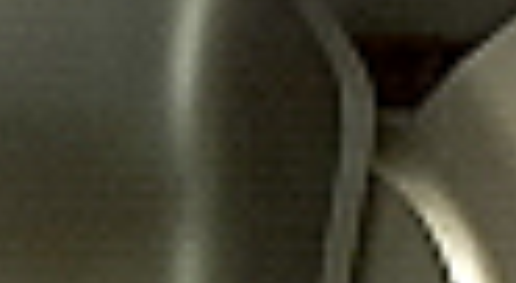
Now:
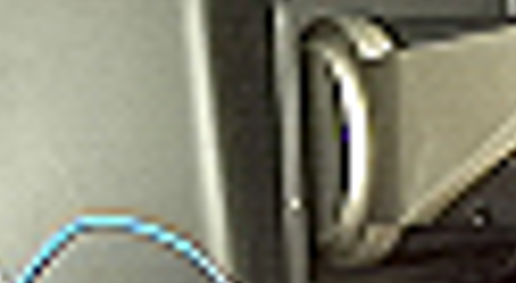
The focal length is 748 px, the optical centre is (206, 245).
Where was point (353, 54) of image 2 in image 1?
[488, 249]
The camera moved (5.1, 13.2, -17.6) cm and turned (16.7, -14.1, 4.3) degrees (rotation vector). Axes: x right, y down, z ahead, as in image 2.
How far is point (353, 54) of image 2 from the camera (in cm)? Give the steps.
Same point in image 1: (488, 249)
Lens distortion: small
Without the rotation = (488, 249) rotated by (-16.7, 14.1, -4.3) degrees = (754, 458)
Shift in y = 458 − 54 = 404 px
Pixels from centre = 458 − 245 = 213 px
Depth = (focal length × move down − pixels from centre × move ahead) / shift = (748 × 13.2 − 213 × (-17.6)) / 404 = (9873.6 − (-3748.8)) / 404 = 13622.4 / 404 = 33.7 cm
